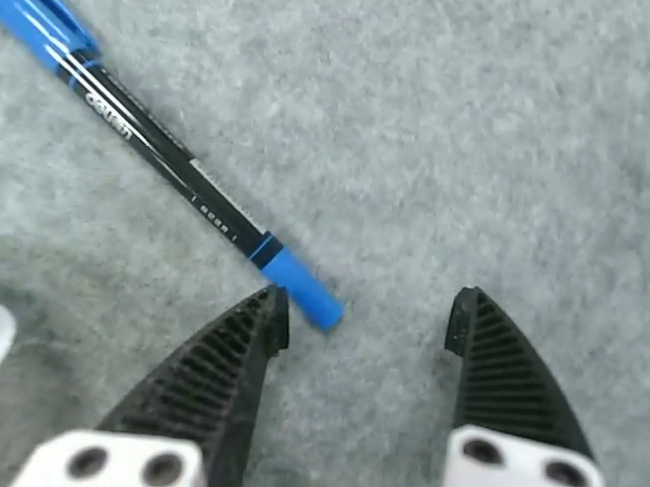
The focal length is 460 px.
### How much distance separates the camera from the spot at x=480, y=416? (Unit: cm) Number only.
8.4

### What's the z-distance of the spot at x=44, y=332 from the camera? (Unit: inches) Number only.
5.2

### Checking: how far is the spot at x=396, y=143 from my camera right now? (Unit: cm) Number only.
13.3

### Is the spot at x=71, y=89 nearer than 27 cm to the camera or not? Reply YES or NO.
YES

